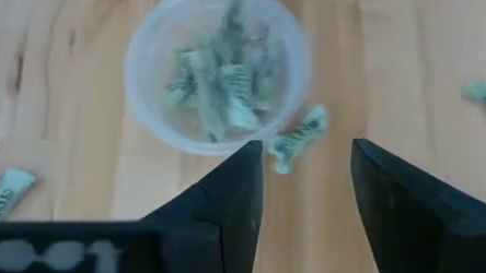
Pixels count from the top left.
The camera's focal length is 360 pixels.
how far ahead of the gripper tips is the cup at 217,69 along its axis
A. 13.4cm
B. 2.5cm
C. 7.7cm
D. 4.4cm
A. 13.4cm

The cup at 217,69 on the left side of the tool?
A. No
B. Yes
B. Yes

